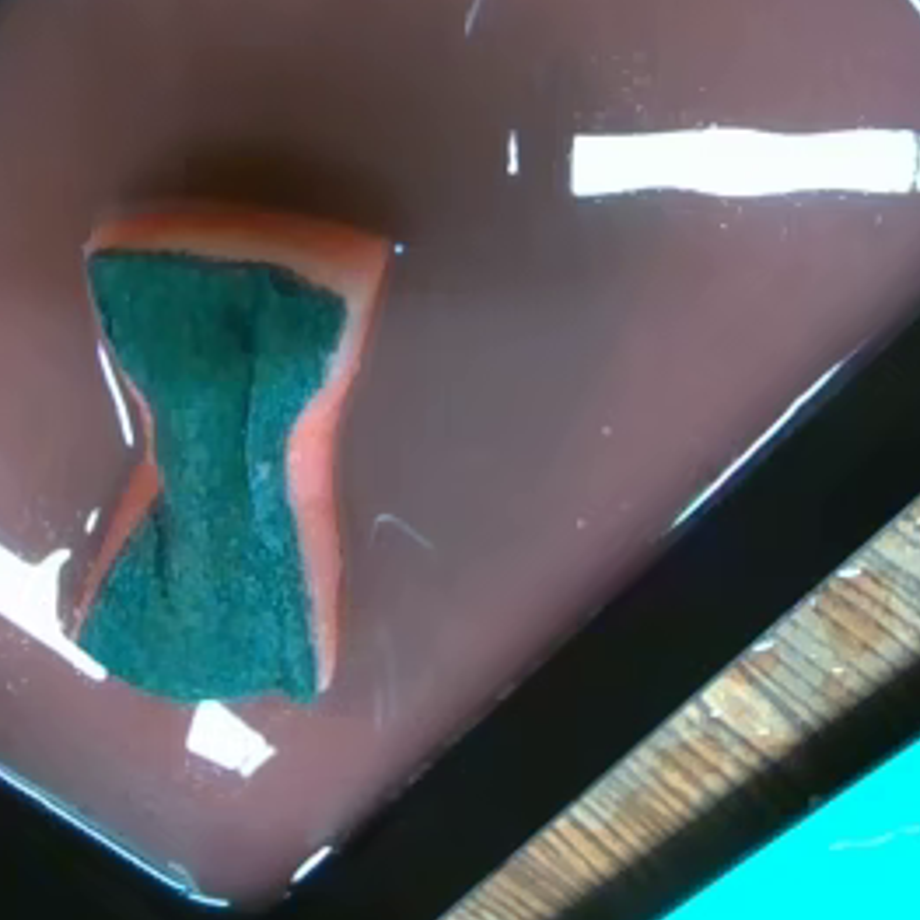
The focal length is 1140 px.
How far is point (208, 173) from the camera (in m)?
0.214
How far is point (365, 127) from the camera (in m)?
0.214
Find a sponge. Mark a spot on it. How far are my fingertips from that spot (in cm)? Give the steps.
Where the fingertips would meet: at (459, 746), depth ~ 9.5 cm
Sponge: at (236, 288), depth ~ 19.3 cm
Ahead = object depth - fingertip depth = 19.3 - 9.5 = 9.8 cm
Right of the fingertips ~ -3.9 cm
Down from the fingertips ~ -4.3 cm
Distance = sqrt(ahead**2 + right**2 + down**2) = sqrt(9.8**2 + (-3.9)**2 + (-4.3)**2) = 11.4 cm
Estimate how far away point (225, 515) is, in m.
0.209
